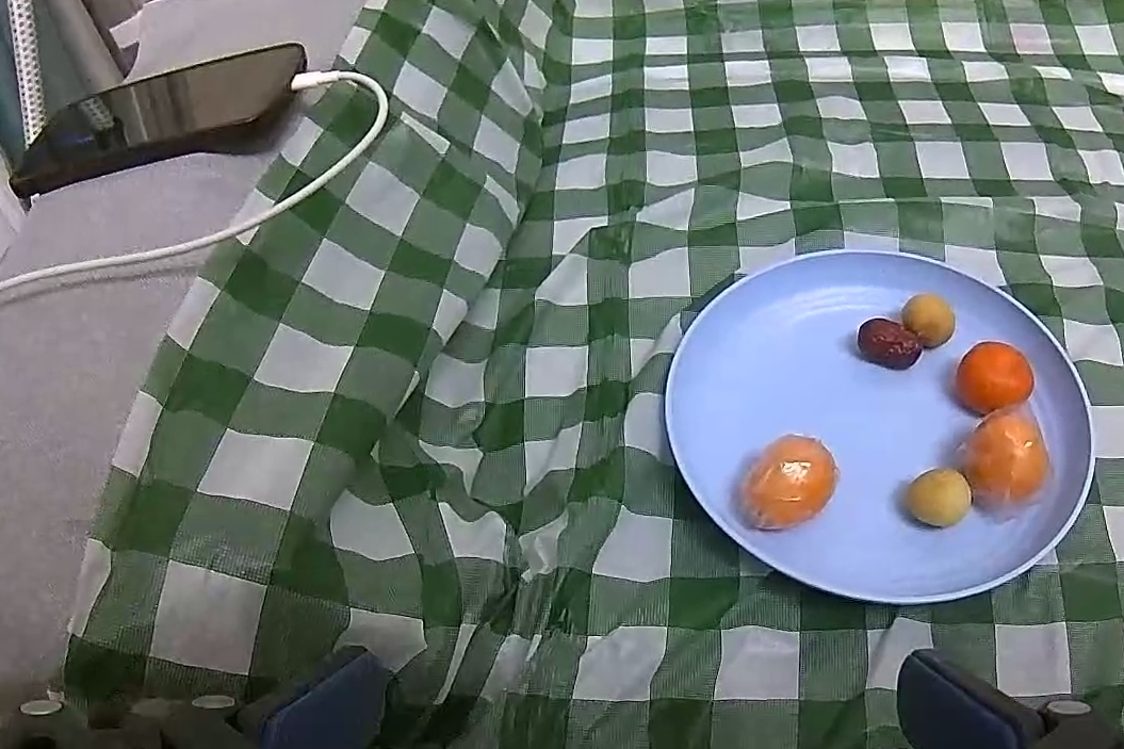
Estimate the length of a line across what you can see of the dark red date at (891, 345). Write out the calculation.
True span ≈ 3.3 cm
Edge pixels: (858, 332), (920, 356)
Apparent span = sqrt((920 - 858)^2 + (356 - 332)^2) = 66 px
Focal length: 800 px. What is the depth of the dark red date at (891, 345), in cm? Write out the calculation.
Depth = focal length * true span / apparent span = 800 * 3.3 / 66 = 40.0 cm
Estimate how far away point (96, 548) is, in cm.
20.1
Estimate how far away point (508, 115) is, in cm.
47.3
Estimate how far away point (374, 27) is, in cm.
39.2
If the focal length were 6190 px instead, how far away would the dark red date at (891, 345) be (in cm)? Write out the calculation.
Depth = focal length * true span / apparent span = 6190 * 3.3 / 66 = 309.5 cm
